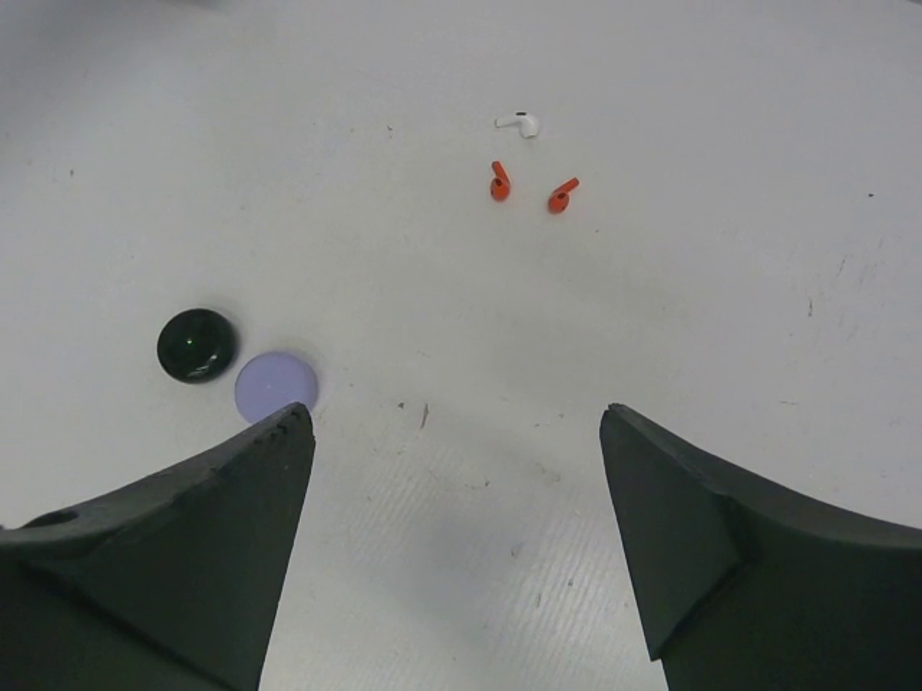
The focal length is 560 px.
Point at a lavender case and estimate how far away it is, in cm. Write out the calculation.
Position in the image: (277, 386)
Endpoints: (236, 393), (316, 375)
Span in pixels = sqrt((316 - 236)^2 + (393 - 375)^2) = 82 px
Actual span ≈ 4.9 cm
Distance = focal length * actual span / span in pixels = 560 * 4.9 / 82 = 33.5 cm
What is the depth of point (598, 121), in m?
0.41
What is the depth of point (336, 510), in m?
0.34
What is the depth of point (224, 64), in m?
0.43
